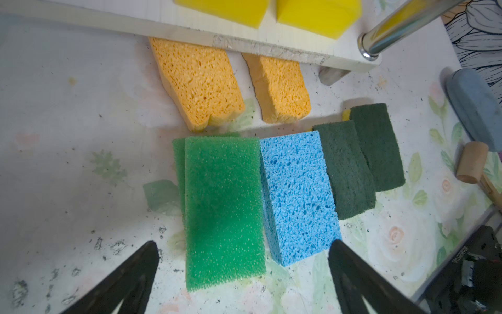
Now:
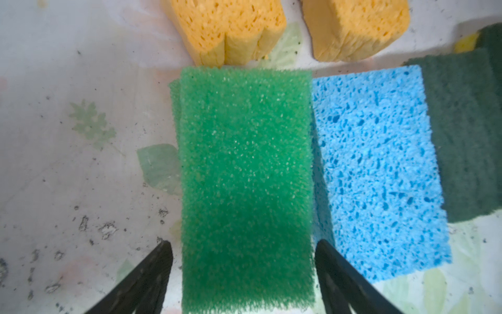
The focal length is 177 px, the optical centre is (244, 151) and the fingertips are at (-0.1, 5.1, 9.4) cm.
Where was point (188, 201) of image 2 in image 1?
[191, 216]
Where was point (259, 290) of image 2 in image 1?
[233, 268]
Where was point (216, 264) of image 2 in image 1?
[207, 254]
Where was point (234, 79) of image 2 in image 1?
[216, 143]
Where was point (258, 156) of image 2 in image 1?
[231, 187]
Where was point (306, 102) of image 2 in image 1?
[257, 155]
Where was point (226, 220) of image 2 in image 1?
[213, 226]
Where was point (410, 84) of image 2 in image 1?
[314, 141]
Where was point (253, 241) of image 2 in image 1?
[229, 238]
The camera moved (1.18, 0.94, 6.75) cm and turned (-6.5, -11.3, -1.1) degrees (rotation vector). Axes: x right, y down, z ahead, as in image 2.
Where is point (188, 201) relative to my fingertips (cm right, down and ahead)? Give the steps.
In image 1: (191, 216)
Lens distortion: small
Without the rotation = (191, 216) rotated by (6.5, 11.3, 1.1) degrees = (228, 191)
Shift in x = 228 - 188 = 40 px
Pixels from centre = 228 - 244 = -16 px
Depth = (focal length · move right - pixels from centre · move ahead) / shift = (177 · 1.18 - (-16) · 6.75) / 40 = (208.86 - (-108)) / 40 = 316.86 / 40 = 7.9 cm
Right of the camera = (x - centre x) · depth / focal length = (188 - 244) · 7.9 / 177 = -2.5 cm
Down from the camera = (y - centre y) · depth / focal length = (201 - 151) · 7.9 / 177 = 2.2 cm
From the fingertips = (right, down, depth) - fingertips = (-2.5, 2.2, 7.9) - (-0.1, 5.1, 9.4) = (-2.4, -2.9, -1.5) cm
Between the fingers? no
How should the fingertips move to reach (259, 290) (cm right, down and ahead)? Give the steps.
In image 1: (233, 268)
Lens distortion: small
Without the rotation = (233, 268) rotated by (6.5, 11.3, 1.1) degrees = (266, 242)
Shift in y = 242 - 290 = -48 px
Pixels from centre = 242 - 151 = 91 px
Depth = (focal length · move down - pixels from centre · move ahead) / shift = (177 · 0.94 - 91 · 6.75) / (-48) = (166.38 - 614.25) / (-48) = -447.87 / (-48) = 9.3 cm
Right of the camera ≈ 0.8 cm
Down from the camera ≈ 6.9 cm
From the fingertips = (right, down, depth) - fingertips = (0.8, 6.9, 9.3) - (-0.1, 5.1, 9.4) = (0.9, 1.8, -0.1) cm
Between the fingers? maybe
